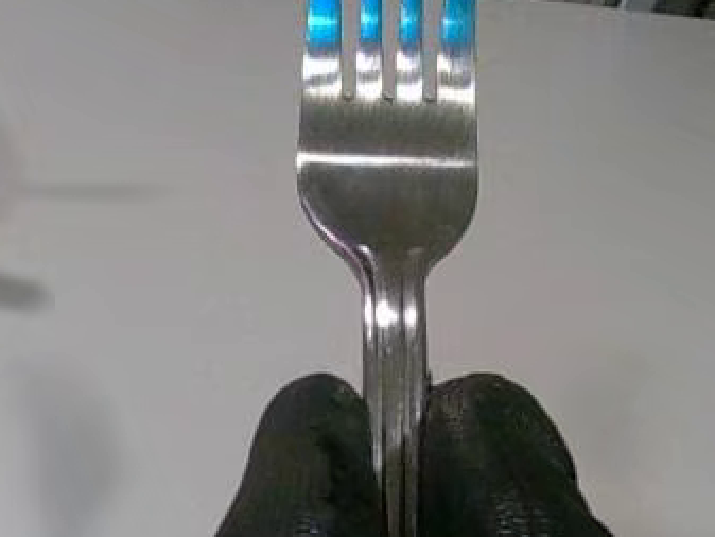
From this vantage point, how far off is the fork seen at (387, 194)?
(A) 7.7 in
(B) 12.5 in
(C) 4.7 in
C
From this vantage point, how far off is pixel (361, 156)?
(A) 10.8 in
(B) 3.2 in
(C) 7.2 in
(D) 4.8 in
D
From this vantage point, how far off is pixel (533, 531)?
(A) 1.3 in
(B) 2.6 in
B
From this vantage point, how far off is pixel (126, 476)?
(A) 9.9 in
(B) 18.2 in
A
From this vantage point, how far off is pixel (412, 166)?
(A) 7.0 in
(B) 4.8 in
B
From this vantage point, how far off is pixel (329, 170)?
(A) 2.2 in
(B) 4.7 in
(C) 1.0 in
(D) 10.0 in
B
